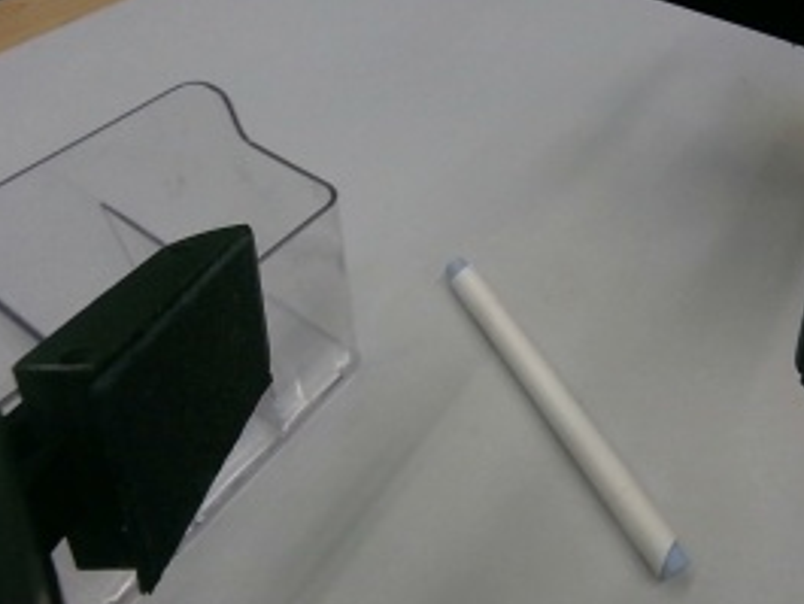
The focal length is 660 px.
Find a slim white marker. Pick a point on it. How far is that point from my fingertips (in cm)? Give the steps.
Where the fingertips would meet: at (547, 300), depth ≈ 11.2 cm
Slim white marker: at (611, 478), depth ≈ 22.5 cm
Forward = object depth − fingertip depth = 22.5 − 11.2 = 11.3 cm
Right of the fingertips ≈ 3.2 cm
Down from the fingertips ≈ 6.3 cm
Straight-line distance = √(forward² + right² + down²) = √(11.3² + 3.2² + 6.3²) = 13.3 cm
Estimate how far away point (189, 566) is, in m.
0.211
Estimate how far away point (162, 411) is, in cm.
7.0
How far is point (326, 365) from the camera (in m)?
0.239
